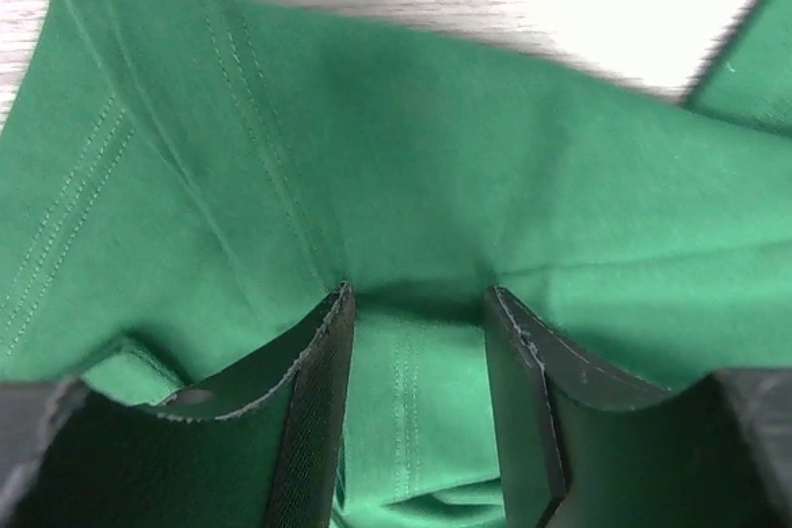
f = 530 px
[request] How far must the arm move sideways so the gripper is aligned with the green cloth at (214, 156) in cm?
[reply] left: 4.7 centimeters
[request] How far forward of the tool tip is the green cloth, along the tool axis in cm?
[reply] about 1.0 centimeters
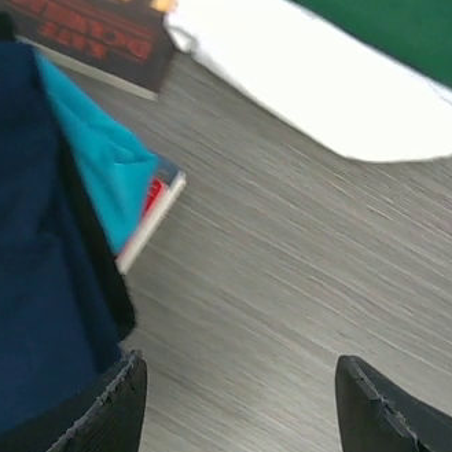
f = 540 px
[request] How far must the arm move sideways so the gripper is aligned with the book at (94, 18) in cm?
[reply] left: 10.7 centimeters
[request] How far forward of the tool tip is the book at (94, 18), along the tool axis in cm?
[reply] about 30.4 centimeters
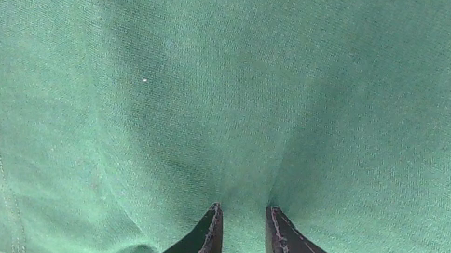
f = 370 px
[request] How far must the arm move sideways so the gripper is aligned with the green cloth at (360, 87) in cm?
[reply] right: 3.7 centimeters
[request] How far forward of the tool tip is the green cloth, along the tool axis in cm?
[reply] about 1.2 centimeters
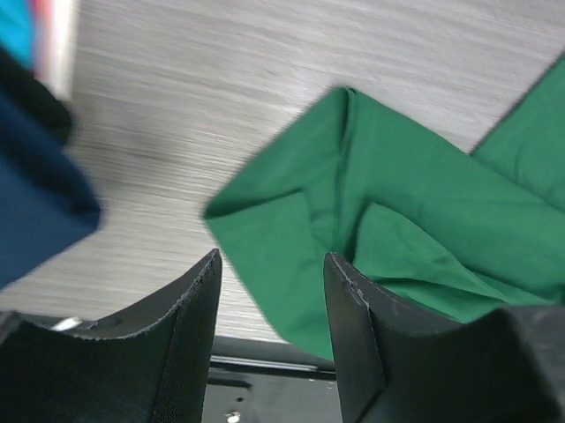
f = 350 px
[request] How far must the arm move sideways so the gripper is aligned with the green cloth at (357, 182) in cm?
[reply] right: 7.0 centimeters
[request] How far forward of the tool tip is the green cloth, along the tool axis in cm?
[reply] about 13.2 centimeters
